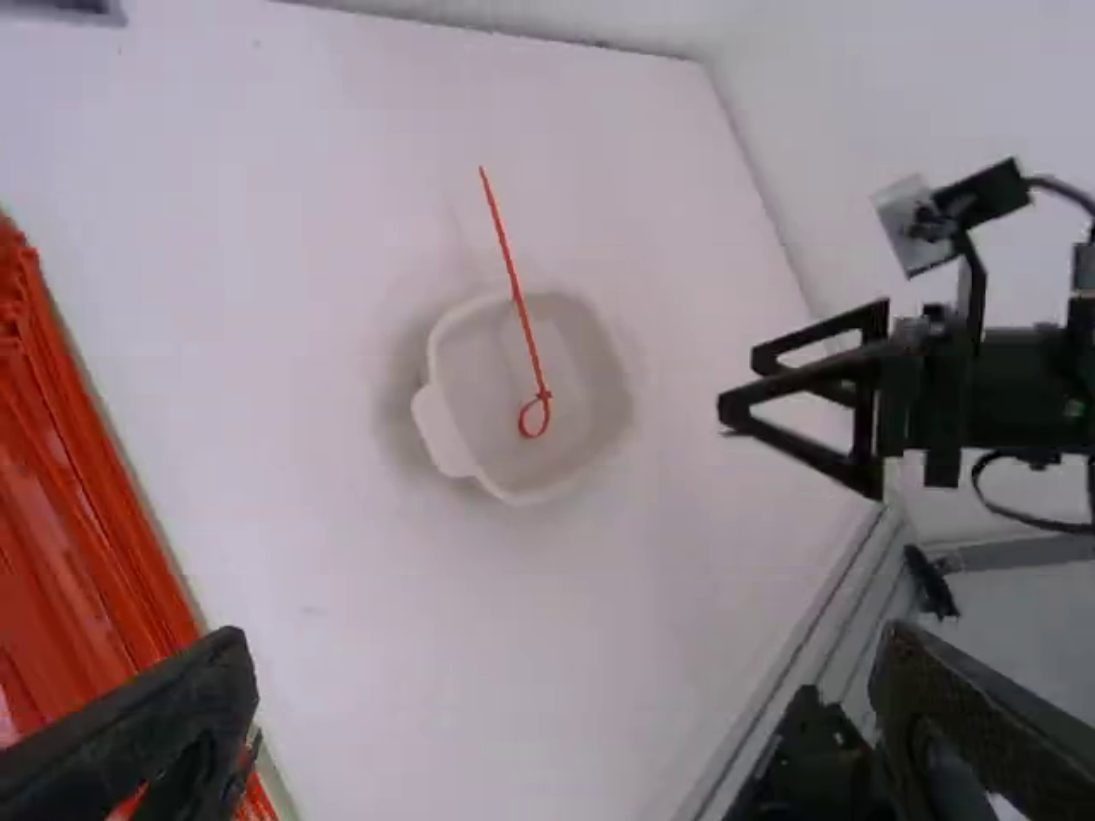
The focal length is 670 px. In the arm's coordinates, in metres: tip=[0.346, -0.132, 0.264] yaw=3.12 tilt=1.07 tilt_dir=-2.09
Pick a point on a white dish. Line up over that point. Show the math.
White dish: pixel (447, 437)
Where the gripper would land: (131, 697)
Error right in the image ≈ 0.130 m
Error up in the image ≈ 0.150 m
Image right, in the arm's axes = (cos(yaw), sin(yaw)) = (cos(3.12), sin(3.12)) = (-1.000, 0.022)
Image up, in the arm's axes = (-sin(yaw), cos(yaw)) = (-0.022, -1.000)
Move = error right × image right + error up × image up = 0.130 × (-1.000, 0.022) + 0.150 × (-0.022, -1.000) = (-0.133, -0.147) m
Target = tip + move = (0.346, -0.132) + (-0.133, -0.147) = (0.213, -0.279) m
Length of the move = √((-0.133)² + (-0.147)²) = 0.198 m
Lined up before moving (within 0.02 m)? 0.198 ≥ 0.02, so no
